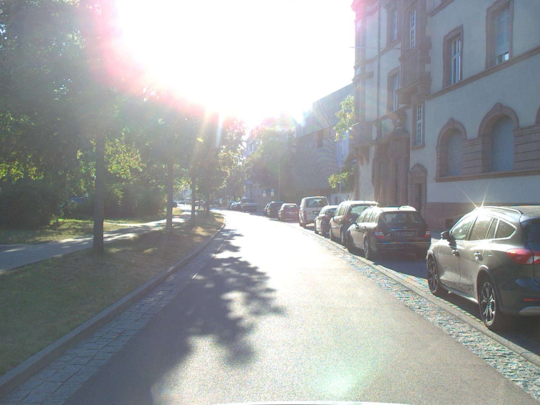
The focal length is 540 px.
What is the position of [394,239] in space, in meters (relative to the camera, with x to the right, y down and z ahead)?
(3.42, 0.96, 14.82)

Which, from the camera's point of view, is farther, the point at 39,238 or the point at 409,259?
the point at 39,238

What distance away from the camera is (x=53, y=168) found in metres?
26.1

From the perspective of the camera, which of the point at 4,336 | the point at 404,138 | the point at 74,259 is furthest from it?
the point at 404,138

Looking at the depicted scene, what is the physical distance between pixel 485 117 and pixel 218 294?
17.4 m

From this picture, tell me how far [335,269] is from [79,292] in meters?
6.34

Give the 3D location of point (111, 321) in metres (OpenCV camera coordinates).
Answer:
(-2.02, 1.45, 7.07)

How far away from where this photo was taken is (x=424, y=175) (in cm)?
2840

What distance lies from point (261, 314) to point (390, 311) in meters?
1.88

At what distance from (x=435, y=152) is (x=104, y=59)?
1954 cm

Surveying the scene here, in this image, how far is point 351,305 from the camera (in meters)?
8.28

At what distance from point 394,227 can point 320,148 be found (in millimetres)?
62675

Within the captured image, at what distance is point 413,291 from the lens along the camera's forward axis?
32.8 ft

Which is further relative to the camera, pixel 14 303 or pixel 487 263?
pixel 14 303

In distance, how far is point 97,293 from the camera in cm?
850

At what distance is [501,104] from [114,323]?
18.8 m

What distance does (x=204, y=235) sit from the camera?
2314 centimetres

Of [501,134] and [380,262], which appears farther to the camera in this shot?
[501,134]

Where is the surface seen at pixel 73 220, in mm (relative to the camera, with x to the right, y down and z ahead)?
(-9643, 847, 27134)

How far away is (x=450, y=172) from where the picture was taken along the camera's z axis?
26469 mm

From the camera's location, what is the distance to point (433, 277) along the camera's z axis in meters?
9.73

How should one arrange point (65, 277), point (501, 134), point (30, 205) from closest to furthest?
point (65, 277) < point (30, 205) < point (501, 134)

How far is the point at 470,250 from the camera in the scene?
7845 millimetres
